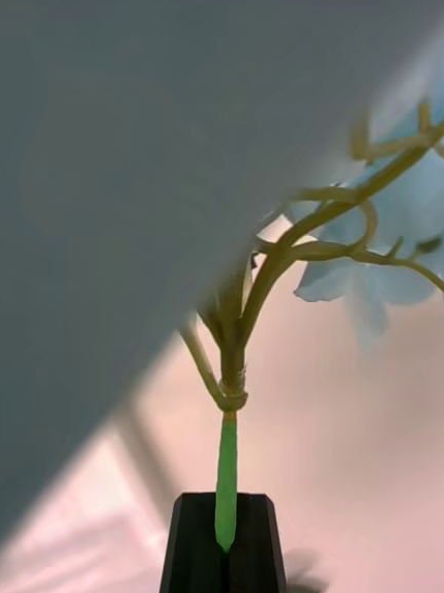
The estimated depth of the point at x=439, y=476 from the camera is 13.1 in.
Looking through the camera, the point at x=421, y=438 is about 13.0 in away.
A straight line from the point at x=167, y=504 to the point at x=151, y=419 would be 2.9 in long.
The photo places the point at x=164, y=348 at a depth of 12.0 in.
